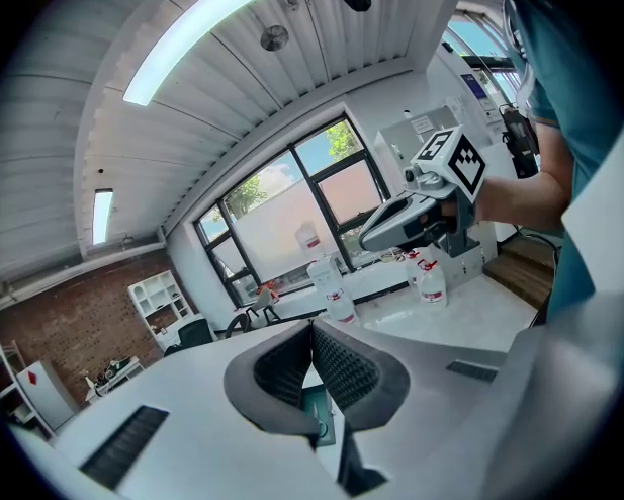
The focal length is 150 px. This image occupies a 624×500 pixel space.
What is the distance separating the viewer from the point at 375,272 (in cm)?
216.5

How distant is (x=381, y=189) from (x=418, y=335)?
2043 millimetres

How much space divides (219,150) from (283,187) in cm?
124.3

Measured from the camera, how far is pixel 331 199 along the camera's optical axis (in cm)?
243.5

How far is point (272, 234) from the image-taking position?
281.7 centimetres

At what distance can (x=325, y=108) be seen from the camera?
1.705 m

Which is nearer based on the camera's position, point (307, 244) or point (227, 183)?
point (307, 244)

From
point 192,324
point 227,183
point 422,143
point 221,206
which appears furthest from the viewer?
point 221,206

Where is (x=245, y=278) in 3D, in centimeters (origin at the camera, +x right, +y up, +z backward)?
(-150.4, -65.8, -326.3)

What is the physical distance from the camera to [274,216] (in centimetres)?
271.3

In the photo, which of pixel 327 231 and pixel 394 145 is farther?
pixel 327 231

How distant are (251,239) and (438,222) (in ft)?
10.248

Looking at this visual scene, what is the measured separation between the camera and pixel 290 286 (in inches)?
120.34

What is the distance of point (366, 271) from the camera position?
7.558ft

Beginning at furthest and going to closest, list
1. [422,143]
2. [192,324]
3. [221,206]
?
[221,206] > [192,324] > [422,143]

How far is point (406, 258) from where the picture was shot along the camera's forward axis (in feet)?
6.602

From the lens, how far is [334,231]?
2.463 metres

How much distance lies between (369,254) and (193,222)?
3987 millimetres

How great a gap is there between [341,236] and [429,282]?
1.476 m

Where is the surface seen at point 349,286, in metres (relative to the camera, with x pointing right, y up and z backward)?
(0.581, -0.577, -2.314)

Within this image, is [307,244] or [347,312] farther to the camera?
[307,244]

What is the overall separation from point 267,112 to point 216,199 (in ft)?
6.570

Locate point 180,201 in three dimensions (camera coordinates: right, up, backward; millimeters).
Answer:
(-2832, 1021, -2597)
